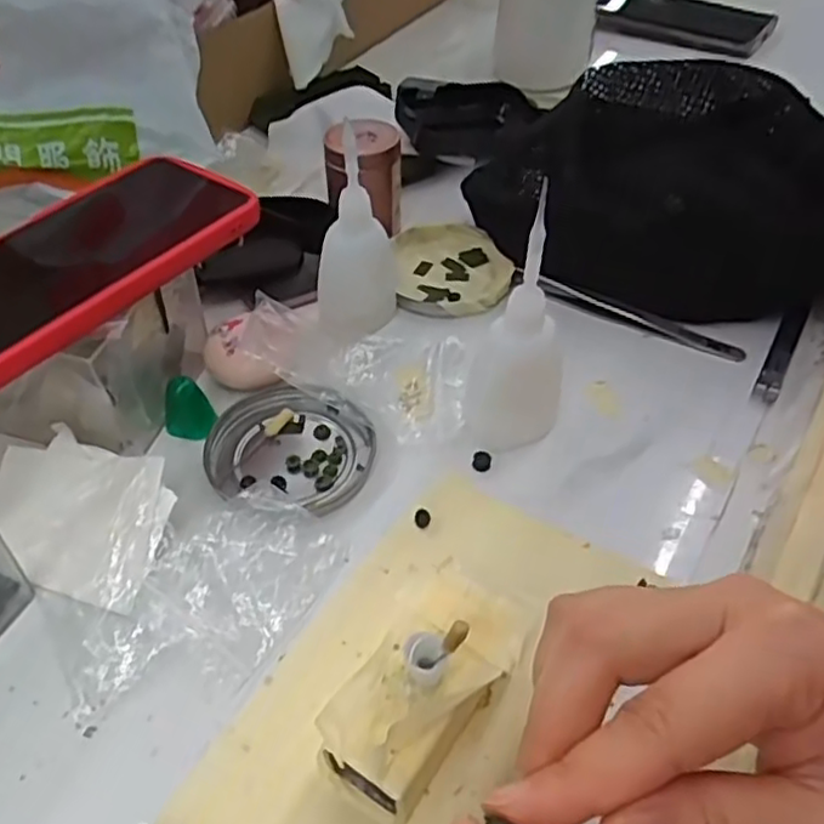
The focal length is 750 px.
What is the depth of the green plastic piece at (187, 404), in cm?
36.4
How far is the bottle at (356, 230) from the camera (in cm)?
38.5
